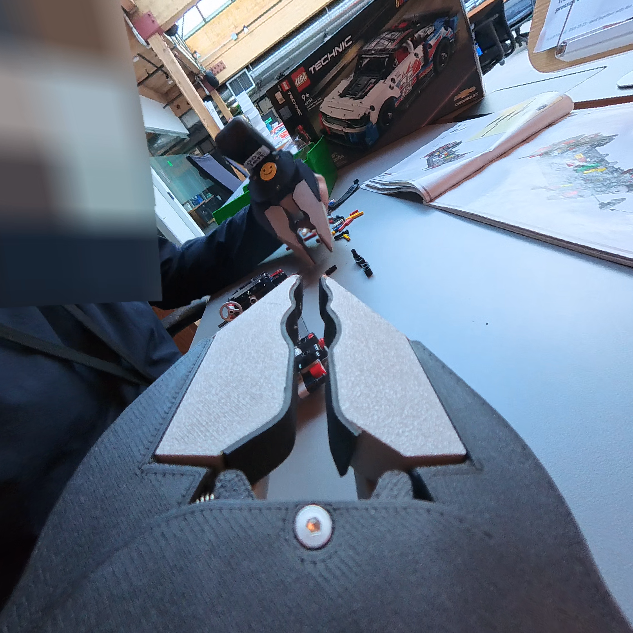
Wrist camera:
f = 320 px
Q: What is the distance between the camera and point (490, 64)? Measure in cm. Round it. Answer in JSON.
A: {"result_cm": 320}
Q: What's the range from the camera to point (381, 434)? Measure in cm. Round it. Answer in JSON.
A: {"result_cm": 7}
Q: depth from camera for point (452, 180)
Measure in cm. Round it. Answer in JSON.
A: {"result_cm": 38}
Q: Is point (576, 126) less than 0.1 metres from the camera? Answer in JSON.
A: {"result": false}
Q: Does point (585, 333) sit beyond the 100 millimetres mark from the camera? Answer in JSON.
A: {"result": true}
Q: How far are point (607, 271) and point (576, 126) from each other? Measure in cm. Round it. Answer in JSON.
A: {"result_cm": 25}
